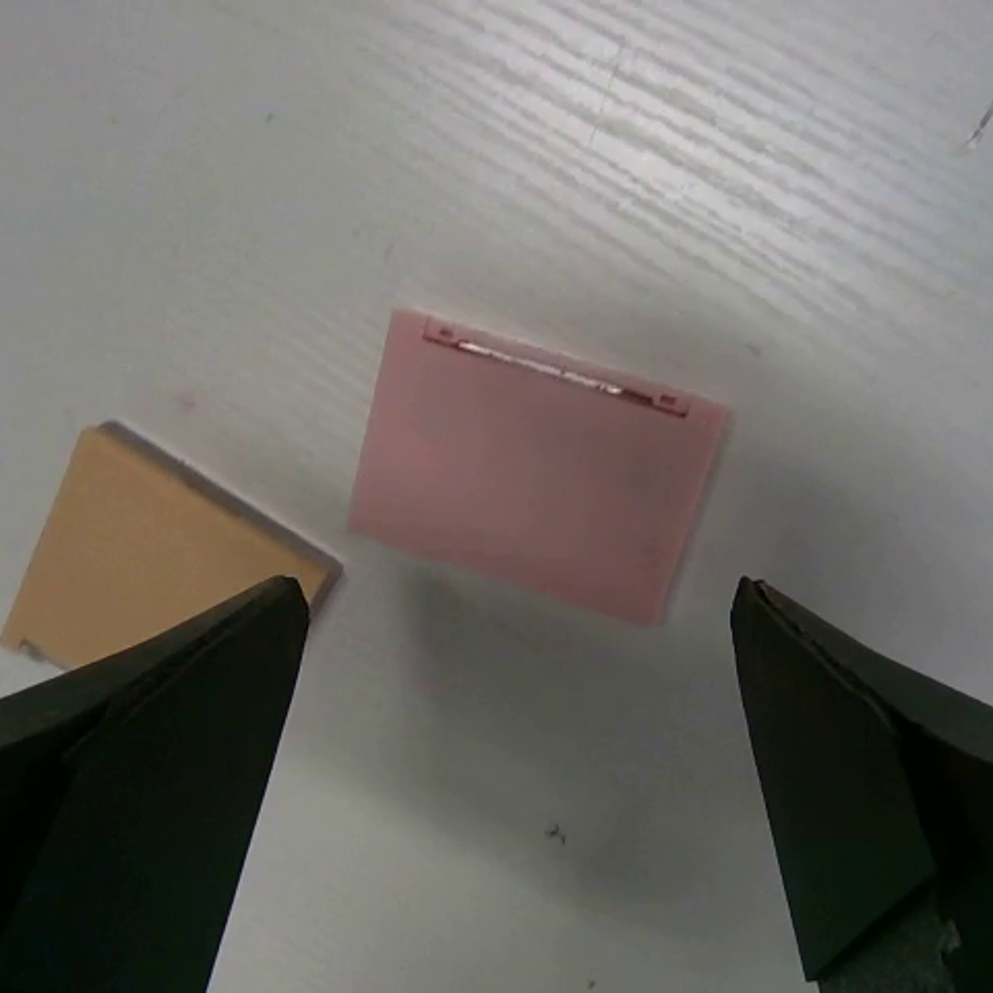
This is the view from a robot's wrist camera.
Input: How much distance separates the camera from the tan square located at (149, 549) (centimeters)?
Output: Close to 19.4 cm.
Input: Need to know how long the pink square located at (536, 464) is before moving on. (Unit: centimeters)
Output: Looks like 7.6 cm.
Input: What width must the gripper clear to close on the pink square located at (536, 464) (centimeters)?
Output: 5.2 cm or so.
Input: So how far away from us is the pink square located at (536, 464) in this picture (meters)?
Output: Its depth is about 0.176 m.
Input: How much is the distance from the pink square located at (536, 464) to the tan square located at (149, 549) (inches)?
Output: Looks like 3.8 in.
